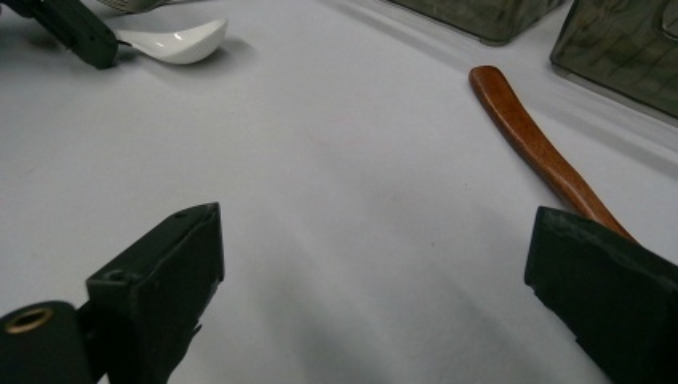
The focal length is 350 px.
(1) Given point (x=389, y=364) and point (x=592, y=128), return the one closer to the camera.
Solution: point (x=389, y=364)
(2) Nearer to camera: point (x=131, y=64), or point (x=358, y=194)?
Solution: point (x=358, y=194)
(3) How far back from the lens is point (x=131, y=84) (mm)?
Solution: 217 mm
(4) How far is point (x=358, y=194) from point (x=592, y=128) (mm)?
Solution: 110 mm
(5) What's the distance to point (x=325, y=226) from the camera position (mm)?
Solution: 140 mm
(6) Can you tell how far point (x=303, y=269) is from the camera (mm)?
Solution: 130 mm
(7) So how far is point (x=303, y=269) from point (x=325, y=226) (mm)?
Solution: 20 mm
